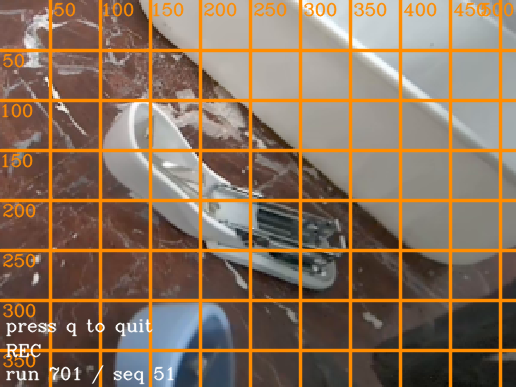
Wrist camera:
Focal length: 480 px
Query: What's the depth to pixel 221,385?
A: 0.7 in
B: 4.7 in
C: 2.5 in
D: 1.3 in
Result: B
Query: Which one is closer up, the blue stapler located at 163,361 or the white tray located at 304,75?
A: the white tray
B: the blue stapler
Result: B
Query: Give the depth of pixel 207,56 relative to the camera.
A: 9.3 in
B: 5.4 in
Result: A
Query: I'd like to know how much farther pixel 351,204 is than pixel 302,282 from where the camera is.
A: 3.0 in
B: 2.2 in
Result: B
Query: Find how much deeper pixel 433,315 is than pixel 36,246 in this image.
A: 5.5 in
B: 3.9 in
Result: B
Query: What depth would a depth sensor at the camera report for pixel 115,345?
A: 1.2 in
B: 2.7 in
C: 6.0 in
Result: C
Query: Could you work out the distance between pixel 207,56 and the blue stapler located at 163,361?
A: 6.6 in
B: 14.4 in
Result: A
